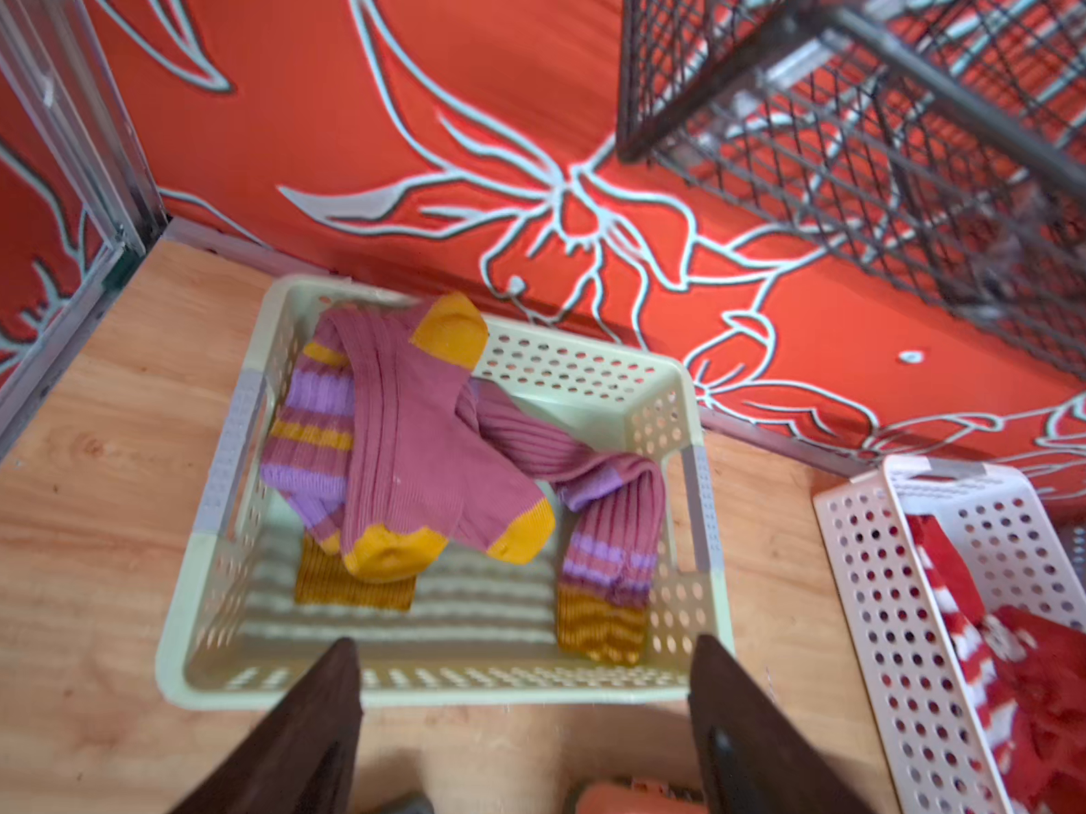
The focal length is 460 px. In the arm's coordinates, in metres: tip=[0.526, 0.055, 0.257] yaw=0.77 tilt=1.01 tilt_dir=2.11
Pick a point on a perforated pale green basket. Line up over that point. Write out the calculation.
Perforated pale green basket: at (424, 690)
Spot straight below the gripper: (395, 665)
Error right in the image ≈ 0.007 m
Error up in the image ≈ -0.011 m
Image right, in the arm's axes = (cos(yaw), sin(yaw)) = (cos(0.77), sin(0.77)) = (0.718, 0.696)
Image up, in the arm's axes = (-sin(yaw), cos(yaw)) = (-0.696, 0.718)
Move = error right × image right + error up × image up = 0.007 × (0.718, 0.696) + (-0.011) × (-0.696, 0.718) = (0.013, -0.003) m
Target = tip + move = (0.526, 0.055) + (0.013, -0.003) = (0.539, 0.052) m
Distance to move = √(0.013² + (-0.003)²) = 0.013 m
Lined up before the move (within 0.02 m)? 0.013 < 0.02, so yes
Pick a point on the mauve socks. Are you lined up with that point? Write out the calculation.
Mauve socks: at (418, 441)
Spot straight below the gripper: (395, 665)
Error right in the image ≈ -0.008 m (measured in the arm's xy plane; from this camera angle, the point appears right of the landing spot)
Error up in the image ≈ 0.108 m
Image right, in the arm's axes = (cos(yaw), sin(yaw)) = (cos(0.77), sin(0.77)) = (0.718, 0.696)
Image up, in the arm's axes = (-sin(yaw), cos(yaw)) = (-0.696, 0.718)
Move = error right × image right + error up × image up = -0.008 × (0.718, 0.696) + 0.108 × (-0.696, 0.718) = (-0.081, 0.072) m
Target = tip + move = (0.526, 0.055) + (-0.081, 0.072) = (0.445, 0.127) m
Distance to move = √((-0.081)² + 0.072²) = 0.108 m
Lined up (within 0.02 m)? 0.108 ≥ 0.02, so no
